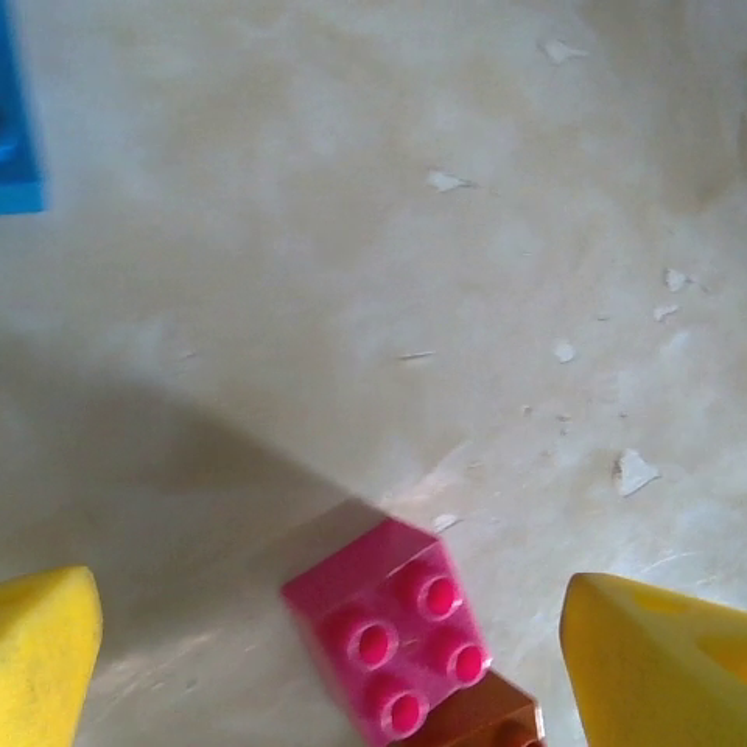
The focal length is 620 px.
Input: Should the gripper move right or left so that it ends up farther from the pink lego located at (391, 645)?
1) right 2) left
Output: 2) left
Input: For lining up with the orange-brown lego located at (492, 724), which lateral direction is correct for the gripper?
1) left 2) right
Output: 2) right
